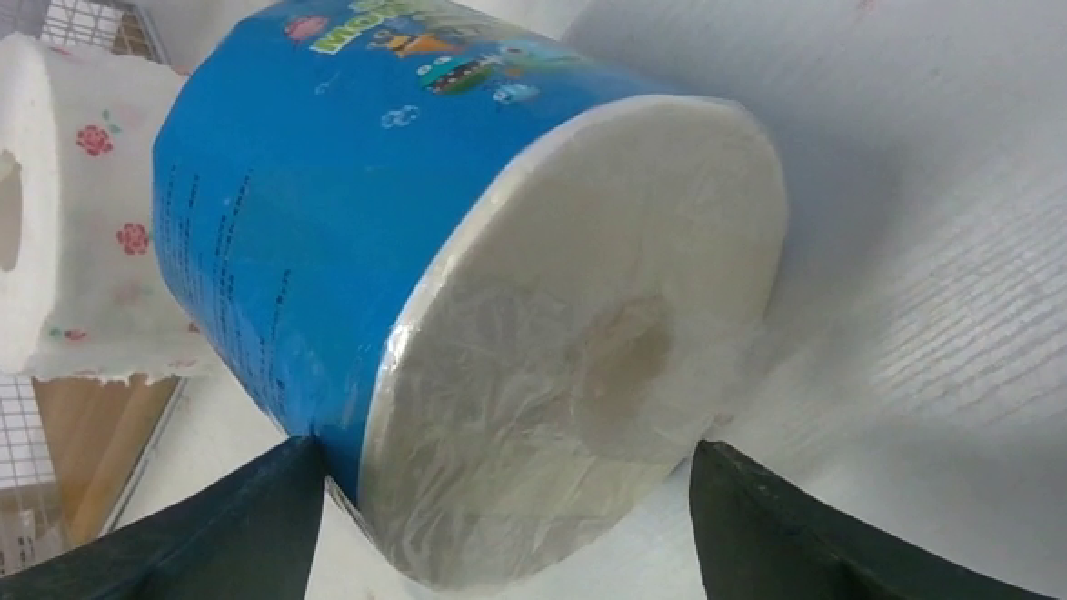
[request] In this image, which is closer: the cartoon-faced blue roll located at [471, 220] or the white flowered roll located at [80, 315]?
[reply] The cartoon-faced blue roll is in front.
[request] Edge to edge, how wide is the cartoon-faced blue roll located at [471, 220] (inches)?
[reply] Approximately 3.7 inches.
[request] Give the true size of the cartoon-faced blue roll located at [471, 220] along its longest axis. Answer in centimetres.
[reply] It's 13.8 centimetres long.
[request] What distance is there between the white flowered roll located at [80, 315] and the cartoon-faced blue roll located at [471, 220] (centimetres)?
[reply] They're about 16.6 centimetres apart.
